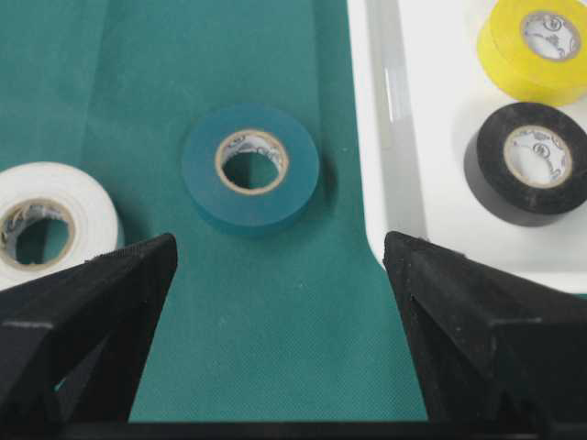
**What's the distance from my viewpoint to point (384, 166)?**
Its depth is about 11.2 in.

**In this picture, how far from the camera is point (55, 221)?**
11.8 in, roughly.

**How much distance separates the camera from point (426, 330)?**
It's 5.0 in away.

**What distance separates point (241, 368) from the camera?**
Looks like 11.1 in.

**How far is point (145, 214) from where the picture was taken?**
I'd estimate 12.1 in.

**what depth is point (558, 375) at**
Estimated at 3.1 in.

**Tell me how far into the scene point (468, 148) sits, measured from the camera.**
Somewhere near 12.9 in.

